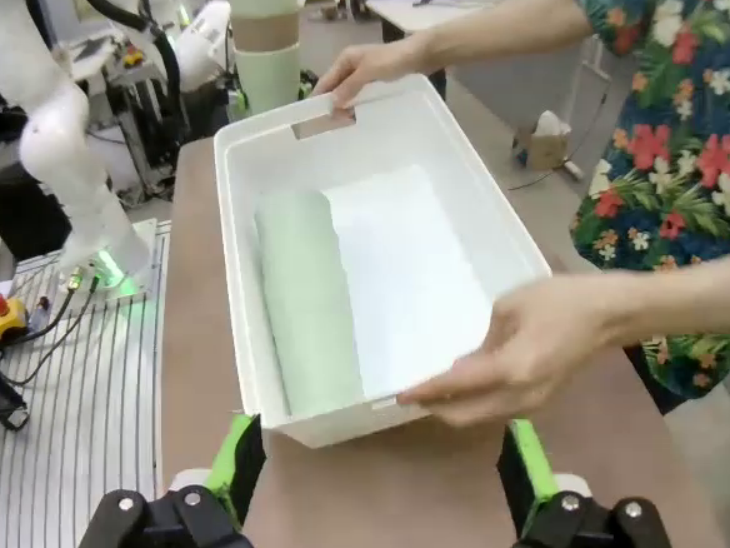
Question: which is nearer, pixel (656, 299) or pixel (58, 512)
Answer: pixel (656, 299)

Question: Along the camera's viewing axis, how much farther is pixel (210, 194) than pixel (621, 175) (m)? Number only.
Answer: 0.220

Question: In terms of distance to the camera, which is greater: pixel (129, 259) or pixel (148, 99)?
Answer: pixel (148, 99)

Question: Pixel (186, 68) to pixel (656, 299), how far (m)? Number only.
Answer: 0.765

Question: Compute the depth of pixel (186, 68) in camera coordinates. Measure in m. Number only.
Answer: 0.688

